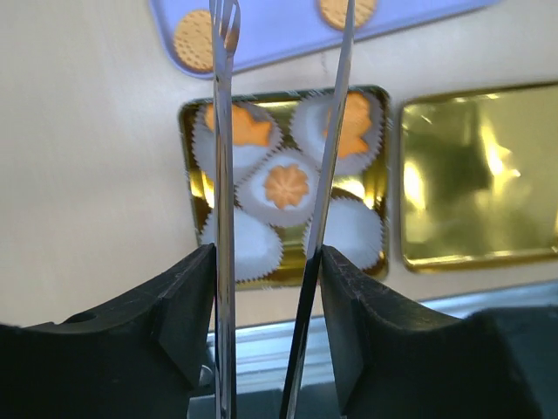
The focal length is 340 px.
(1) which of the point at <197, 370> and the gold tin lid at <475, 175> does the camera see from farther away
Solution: That's the gold tin lid at <475, 175>.
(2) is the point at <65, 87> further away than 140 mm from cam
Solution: yes
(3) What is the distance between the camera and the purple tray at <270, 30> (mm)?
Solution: It's 297 mm away.
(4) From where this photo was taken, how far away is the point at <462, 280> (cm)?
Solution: The point at <462, 280> sits about 36.5 cm away.
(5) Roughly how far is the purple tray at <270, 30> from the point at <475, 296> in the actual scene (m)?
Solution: About 0.342 m.
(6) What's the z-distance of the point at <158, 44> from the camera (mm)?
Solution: Around 305 mm.
